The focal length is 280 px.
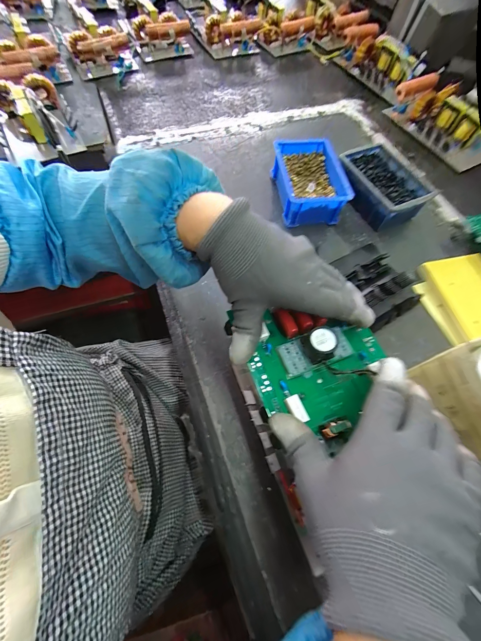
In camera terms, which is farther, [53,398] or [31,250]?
[31,250]

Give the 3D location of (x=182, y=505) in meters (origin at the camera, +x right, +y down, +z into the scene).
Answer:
(-0.079, 0.253, 0.384)

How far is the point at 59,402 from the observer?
198mm

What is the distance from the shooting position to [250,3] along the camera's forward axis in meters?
0.86

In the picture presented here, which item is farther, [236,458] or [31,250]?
[236,458]

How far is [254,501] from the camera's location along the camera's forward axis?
29.1cm

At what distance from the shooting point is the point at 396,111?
64.4cm

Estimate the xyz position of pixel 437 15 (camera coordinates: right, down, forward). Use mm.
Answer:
(471, -729, 671)

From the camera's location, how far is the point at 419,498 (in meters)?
0.15

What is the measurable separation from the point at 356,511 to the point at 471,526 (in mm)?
67

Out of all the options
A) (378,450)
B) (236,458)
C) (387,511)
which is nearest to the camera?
(387,511)

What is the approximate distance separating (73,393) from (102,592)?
13.4 centimetres

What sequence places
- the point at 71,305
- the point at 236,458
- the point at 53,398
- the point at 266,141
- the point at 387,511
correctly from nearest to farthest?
the point at 387,511, the point at 53,398, the point at 236,458, the point at 266,141, the point at 71,305

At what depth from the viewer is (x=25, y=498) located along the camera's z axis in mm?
171

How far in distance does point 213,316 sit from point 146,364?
7.11 inches

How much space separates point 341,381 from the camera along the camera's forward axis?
0.831ft

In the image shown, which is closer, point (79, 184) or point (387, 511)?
point (387, 511)

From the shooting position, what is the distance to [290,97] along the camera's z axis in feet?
2.17

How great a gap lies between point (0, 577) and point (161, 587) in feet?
0.96

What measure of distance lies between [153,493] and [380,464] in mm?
280

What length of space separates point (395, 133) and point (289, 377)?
67.8cm

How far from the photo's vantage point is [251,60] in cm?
73.1

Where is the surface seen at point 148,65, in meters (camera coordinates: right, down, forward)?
(-0.225, -0.620, 0.684)
